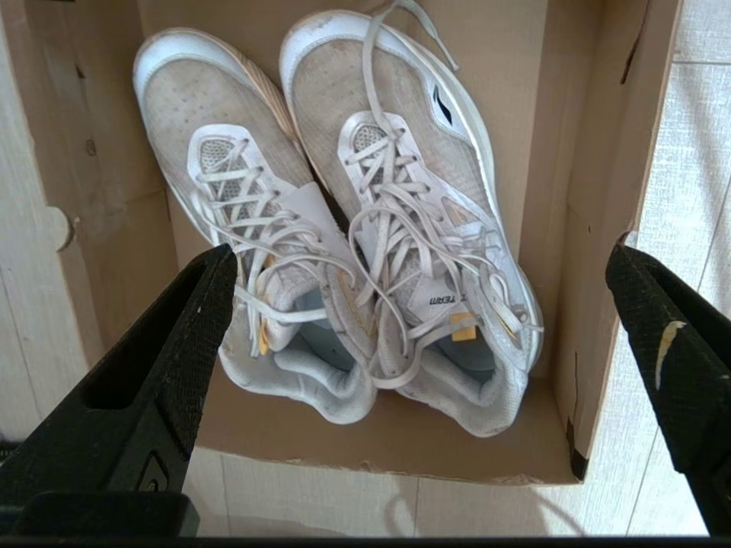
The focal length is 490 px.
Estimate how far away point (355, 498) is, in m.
0.456
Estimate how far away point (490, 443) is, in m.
0.325
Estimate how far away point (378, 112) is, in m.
0.295
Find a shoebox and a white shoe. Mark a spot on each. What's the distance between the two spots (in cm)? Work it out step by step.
Shoebox: pixel (564, 59), depth: about 32.5 cm
White shoe: pixel (300, 345), depth: about 32.0 cm
Offset in the image plane: about 25.8 cm
Depth offset = 32.5 - 32.0 = 0.5 cm
Distance = sqrt(offset in the image plane^2 + depth offset^2) = sqrt(25.8^2 + 0.5^2) = 25.8 cm
